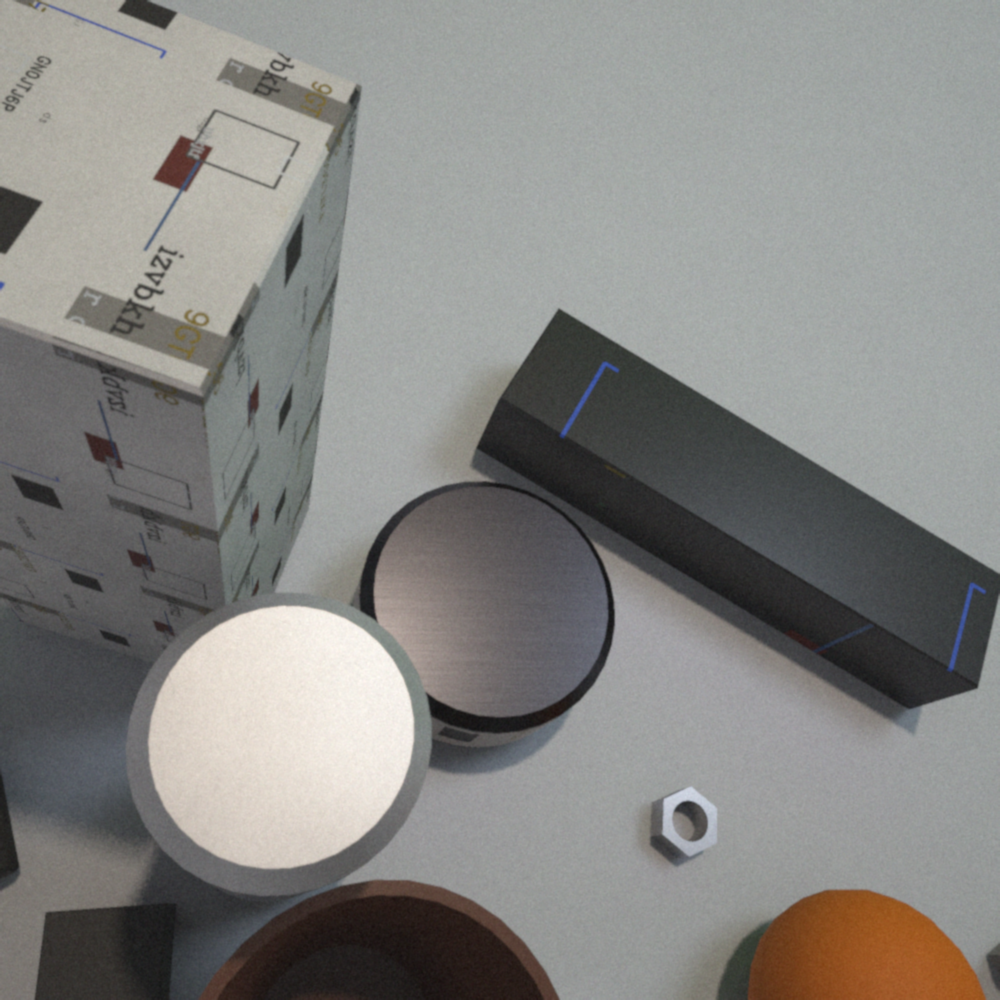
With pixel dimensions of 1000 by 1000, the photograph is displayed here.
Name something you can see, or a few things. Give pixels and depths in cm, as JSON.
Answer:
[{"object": "can", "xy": [491, 608], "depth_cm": 27.8}]

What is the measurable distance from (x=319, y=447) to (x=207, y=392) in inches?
8.05

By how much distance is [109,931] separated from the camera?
22.3cm

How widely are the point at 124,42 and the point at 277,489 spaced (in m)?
0.107

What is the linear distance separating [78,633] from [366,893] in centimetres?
13.9

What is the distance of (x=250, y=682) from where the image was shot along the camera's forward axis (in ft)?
0.508

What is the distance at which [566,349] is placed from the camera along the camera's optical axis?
12.73 inches

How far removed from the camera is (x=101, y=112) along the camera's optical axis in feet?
0.446

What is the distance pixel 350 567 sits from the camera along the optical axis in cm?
30.9

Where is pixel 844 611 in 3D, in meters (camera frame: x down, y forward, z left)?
(0.039, 0.309, -0.122)

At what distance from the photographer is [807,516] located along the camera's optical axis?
0.319 metres

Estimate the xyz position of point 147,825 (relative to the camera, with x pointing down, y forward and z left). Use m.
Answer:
(0.054, 0.145, 0.058)

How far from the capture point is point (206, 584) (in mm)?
194

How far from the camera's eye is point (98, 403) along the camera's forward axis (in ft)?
0.429

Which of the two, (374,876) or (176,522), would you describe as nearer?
(176,522)

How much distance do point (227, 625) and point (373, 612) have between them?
112mm

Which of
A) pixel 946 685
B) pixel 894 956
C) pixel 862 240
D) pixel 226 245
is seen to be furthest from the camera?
pixel 862 240

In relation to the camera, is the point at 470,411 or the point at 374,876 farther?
the point at 470,411
